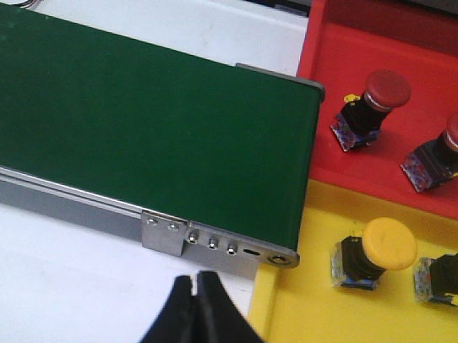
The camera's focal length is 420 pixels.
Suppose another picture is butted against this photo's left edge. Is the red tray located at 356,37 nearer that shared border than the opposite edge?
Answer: No.
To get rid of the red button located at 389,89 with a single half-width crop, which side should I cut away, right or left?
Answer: Right.
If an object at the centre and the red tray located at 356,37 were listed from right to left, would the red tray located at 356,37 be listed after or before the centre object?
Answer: Before.
